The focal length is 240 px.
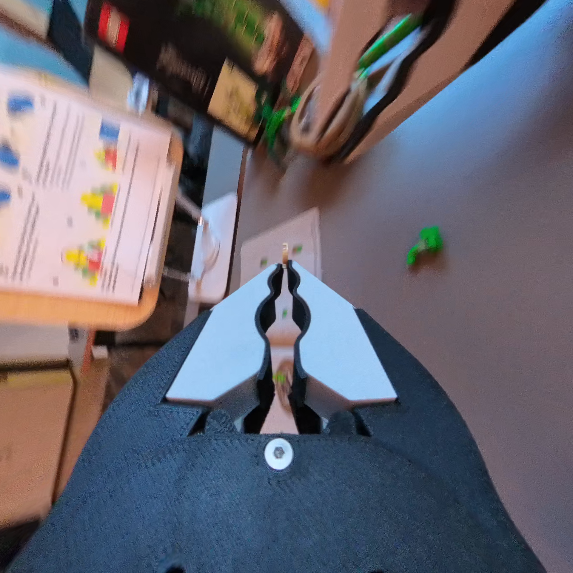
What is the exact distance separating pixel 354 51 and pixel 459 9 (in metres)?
0.04

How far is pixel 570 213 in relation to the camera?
170 millimetres

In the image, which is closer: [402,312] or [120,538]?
[120,538]

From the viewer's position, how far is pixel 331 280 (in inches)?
11.88

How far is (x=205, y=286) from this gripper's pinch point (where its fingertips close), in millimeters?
410

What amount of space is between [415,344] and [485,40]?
0.673ft

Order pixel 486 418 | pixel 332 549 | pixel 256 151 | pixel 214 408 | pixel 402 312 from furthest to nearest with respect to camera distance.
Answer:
pixel 256 151 → pixel 402 312 → pixel 486 418 → pixel 214 408 → pixel 332 549

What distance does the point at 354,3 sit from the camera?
0.331 feet

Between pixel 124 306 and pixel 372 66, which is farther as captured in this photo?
pixel 124 306

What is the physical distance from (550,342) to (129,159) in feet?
1.71

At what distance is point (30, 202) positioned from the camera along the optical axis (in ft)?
1.04

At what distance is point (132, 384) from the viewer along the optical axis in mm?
68

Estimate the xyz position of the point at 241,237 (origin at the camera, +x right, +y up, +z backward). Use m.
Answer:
(-0.086, 0.094, -0.459)

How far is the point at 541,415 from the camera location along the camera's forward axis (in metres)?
0.17

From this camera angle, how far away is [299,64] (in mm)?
390

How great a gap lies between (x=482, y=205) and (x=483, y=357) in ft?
0.42

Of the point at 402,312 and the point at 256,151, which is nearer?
the point at 402,312

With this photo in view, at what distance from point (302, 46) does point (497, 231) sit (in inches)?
16.08

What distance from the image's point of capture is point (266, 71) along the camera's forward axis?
0.37 metres

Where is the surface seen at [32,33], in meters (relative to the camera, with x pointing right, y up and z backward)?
(-2.107, 2.094, -1.993)

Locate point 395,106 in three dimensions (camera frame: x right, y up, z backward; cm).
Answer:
(5.4, 8.9, -11.9)

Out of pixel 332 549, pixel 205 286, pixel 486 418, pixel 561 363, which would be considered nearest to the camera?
pixel 332 549

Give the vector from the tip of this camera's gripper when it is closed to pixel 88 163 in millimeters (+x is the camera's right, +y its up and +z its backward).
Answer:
(-285, 164, -194)

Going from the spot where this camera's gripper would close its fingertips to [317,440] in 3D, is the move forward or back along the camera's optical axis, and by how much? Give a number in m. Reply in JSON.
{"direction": "back", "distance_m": 0.100}

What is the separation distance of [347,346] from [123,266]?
15.15 inches

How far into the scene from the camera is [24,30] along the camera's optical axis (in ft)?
6.46

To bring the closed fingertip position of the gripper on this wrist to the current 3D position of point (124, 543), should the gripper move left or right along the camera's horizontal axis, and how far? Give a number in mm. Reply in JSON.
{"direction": "left", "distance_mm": 26}
